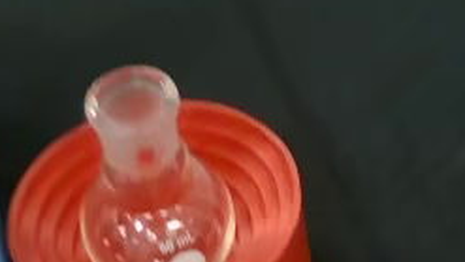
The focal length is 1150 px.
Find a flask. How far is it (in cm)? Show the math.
Pixel: (157, 213)
Edges: (95, 181), (223, 181)
Size in pixels = 223 - 95 = 128 px
True size ≈ 4.0 cm
Depth = focal length × true size / size in pixels = 1150 × 4.0 / 128 = 35.9 cm
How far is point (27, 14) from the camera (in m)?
0.519
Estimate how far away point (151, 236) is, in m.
0.346
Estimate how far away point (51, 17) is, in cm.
51.4
